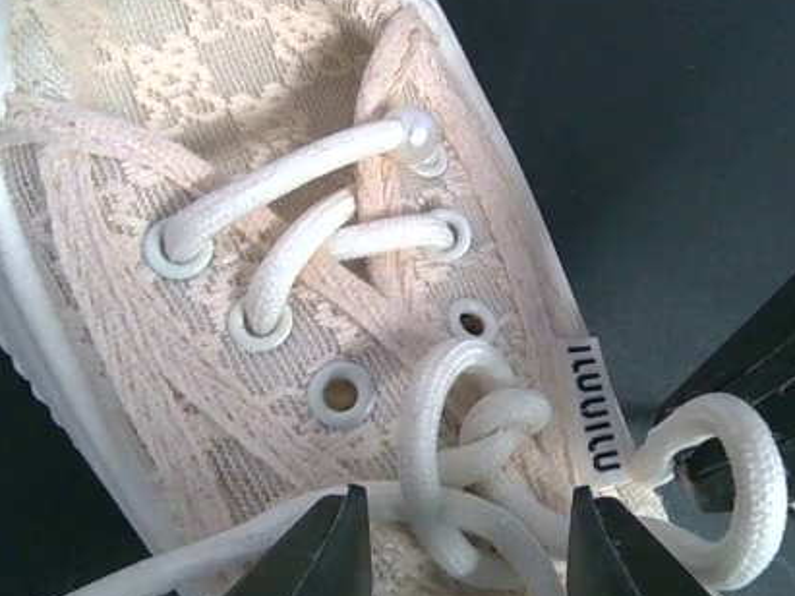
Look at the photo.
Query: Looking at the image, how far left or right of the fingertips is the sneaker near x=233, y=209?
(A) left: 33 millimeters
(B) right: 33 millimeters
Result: (A)
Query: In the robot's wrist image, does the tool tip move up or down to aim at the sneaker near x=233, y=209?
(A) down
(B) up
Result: (B)
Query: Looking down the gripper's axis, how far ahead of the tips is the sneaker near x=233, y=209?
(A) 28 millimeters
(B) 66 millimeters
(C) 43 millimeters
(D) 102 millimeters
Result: (A)
